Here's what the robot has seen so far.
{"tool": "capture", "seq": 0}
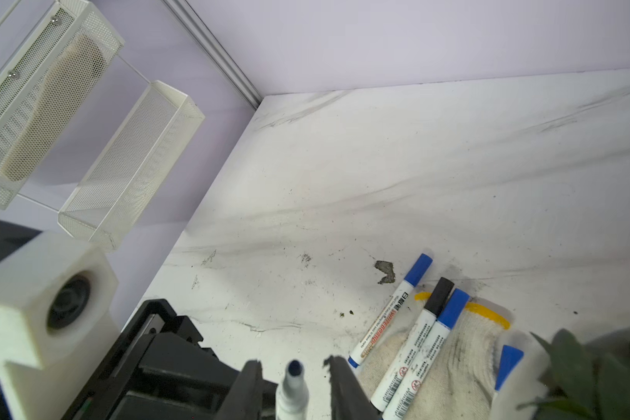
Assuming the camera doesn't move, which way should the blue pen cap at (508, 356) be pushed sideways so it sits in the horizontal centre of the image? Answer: left
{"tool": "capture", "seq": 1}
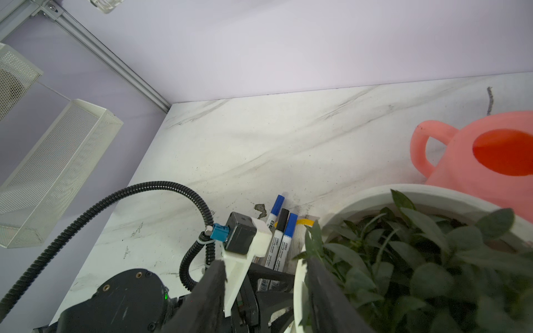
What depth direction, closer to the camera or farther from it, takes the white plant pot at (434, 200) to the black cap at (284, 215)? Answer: farther
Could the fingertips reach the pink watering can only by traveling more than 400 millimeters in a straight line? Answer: No
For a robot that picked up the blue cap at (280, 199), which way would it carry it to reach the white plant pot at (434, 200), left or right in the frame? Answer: right
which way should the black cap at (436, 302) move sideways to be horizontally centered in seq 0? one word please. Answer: left
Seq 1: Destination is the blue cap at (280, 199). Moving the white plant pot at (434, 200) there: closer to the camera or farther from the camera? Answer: farther
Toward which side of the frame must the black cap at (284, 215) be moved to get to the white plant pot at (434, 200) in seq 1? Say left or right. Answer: right
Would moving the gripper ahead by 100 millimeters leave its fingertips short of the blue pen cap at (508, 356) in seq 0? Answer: No
